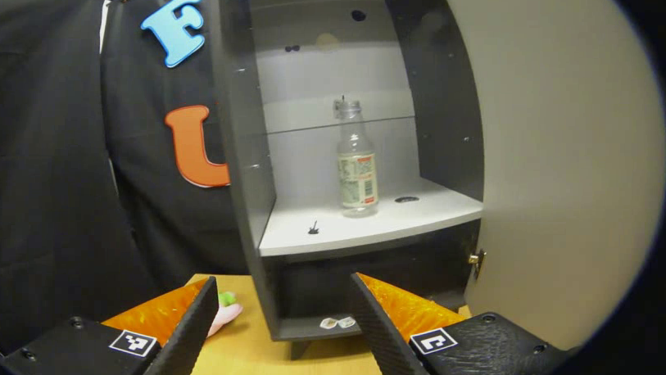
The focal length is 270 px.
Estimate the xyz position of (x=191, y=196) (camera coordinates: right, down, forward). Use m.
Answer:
(-0.438, 0.038, 0.731)

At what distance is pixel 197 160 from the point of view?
2.326 feet

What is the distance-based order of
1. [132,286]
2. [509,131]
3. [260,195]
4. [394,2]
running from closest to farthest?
[509,131] → [260,195] → [394,2] → [132,286]

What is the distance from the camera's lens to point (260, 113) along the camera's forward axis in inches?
18.92

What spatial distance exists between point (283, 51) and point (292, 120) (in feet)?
0.605

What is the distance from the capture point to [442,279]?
47.5 centimetres

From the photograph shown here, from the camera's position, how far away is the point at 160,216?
28.82 inches

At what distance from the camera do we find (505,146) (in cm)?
29.0

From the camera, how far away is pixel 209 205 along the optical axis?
73.9cm

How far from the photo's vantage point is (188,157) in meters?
0.705

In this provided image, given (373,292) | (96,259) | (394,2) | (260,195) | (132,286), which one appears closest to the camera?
(373,292)

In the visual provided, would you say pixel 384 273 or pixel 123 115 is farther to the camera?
pixel 123 115

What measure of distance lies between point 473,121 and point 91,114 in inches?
41.29

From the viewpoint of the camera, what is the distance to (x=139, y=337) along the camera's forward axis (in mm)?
62

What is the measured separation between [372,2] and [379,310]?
0.706 meters

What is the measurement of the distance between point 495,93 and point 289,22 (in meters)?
0.478

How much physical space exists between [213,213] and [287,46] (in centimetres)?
58.4

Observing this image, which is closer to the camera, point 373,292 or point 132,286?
point 373,292

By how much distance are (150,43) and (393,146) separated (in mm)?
900

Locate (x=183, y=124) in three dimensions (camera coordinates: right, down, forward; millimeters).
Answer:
(-457, -215, 686)

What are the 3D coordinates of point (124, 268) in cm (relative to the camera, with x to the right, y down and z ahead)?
(-71.5, 36.0, 67.4)

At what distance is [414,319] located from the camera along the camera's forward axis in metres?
0.100

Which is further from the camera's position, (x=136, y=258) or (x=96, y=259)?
(x=136, y=258)
